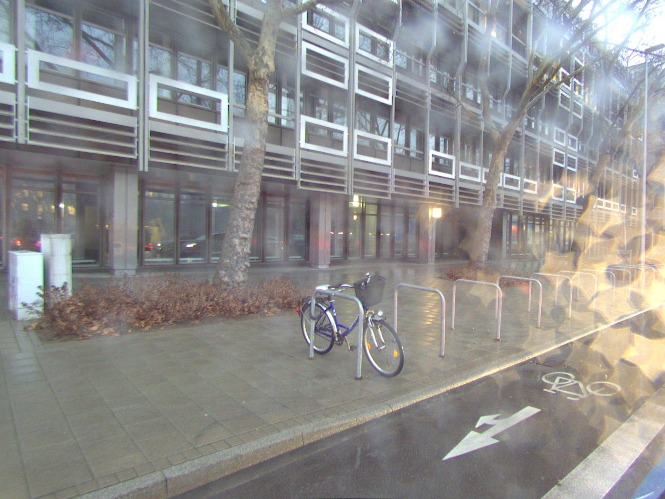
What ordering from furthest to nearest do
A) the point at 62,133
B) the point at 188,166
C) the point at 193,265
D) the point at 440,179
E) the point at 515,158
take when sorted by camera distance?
the point at 515,158 → the point at 440,179 → the point at 193,265 → the point at 188,166 → the point at 62,133

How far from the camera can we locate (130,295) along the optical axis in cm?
671

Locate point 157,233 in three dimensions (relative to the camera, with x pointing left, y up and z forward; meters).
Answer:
(13.42, 1.16, 32.33)

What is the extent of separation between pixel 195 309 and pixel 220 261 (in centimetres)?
181

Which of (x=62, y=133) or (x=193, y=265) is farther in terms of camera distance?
(x=193, y=265)

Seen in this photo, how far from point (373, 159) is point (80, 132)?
1006cm

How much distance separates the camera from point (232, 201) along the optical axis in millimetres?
8589

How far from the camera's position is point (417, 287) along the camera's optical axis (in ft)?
38.7

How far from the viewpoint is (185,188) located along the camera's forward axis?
53.7ft

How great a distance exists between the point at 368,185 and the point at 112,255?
948cm

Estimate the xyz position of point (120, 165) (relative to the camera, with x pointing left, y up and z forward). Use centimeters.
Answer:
(609, 233, 1214)

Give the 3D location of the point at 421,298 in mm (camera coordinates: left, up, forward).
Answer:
(-2196, -1158, 10094)

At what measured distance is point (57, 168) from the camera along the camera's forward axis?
13403mm

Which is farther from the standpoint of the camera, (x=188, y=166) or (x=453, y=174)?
(x=453, y=174)

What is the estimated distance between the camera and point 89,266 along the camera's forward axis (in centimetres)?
1396

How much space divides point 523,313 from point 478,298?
1.86 meters

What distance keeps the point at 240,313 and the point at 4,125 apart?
6.81 metres

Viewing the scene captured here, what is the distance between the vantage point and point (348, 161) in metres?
15.8

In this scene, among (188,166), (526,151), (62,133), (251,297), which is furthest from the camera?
(526,151)

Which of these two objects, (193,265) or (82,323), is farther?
(193,265)

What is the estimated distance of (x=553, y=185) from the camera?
94.7ft

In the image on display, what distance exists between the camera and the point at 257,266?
16312 millimetres

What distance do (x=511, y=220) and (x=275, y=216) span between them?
16.8m
